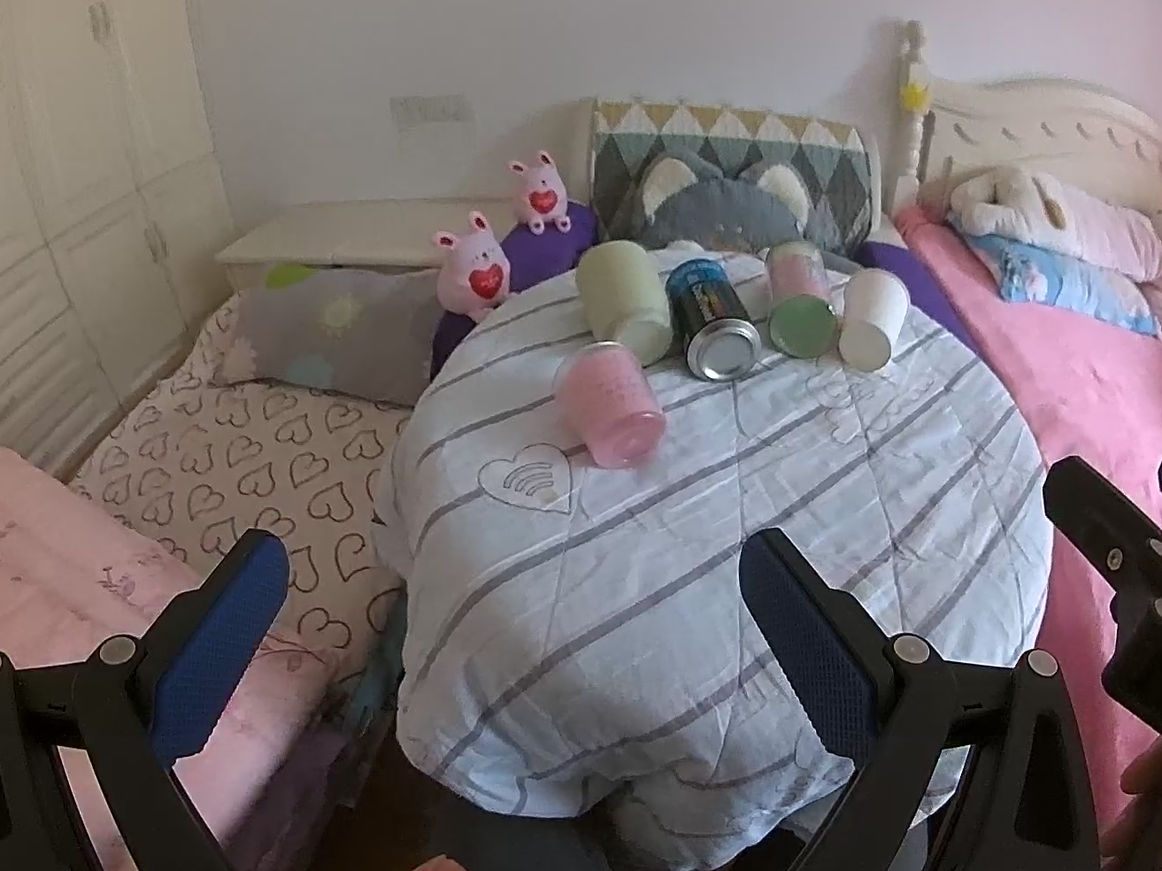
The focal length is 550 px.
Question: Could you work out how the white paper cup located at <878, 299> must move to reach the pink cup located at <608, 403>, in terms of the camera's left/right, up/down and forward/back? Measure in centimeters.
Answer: left 27.8 centimeters, then down 8.9 centimeters, then back 6.3 centimeters

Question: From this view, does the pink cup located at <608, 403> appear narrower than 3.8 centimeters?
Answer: no

